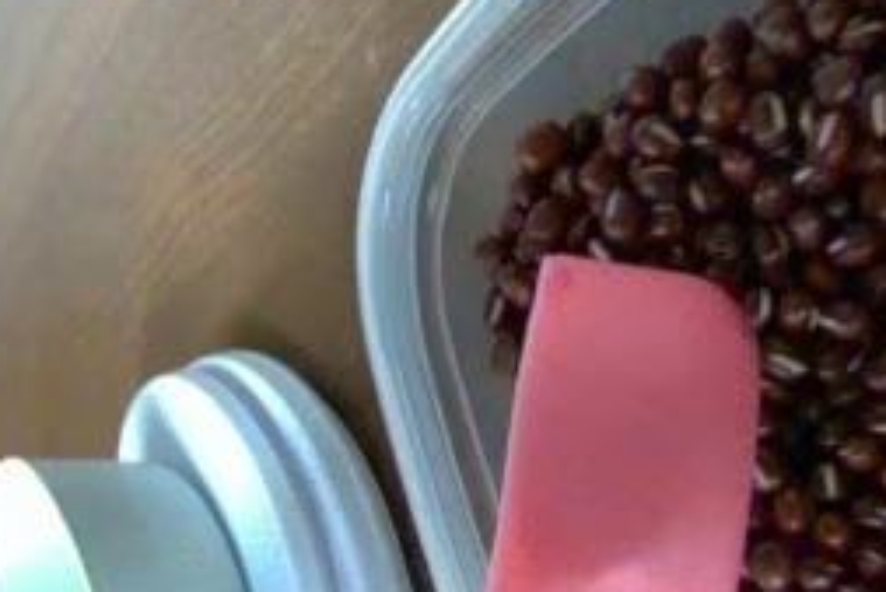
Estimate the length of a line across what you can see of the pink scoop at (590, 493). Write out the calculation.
Physical span ≈ 2.5 cm
Endpoints: (505, 481), (748, 517)
Span in pixels = √((748 − 505)² + (517 − 481)²) = 246 px
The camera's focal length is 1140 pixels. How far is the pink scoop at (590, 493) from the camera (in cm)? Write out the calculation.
Distance from the camera = focal length × physical span / span in pixels = 1140 × 2.5 / 246 = 11.6 cm
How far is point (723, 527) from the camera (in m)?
0.111
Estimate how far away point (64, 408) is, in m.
0.585
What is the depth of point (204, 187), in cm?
41.1
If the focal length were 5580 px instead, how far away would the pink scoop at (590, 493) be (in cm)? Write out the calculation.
Distance from the camera = focal length × physical span / span in pixels = 5580 × 2.5 / 246 = 56.7 cm
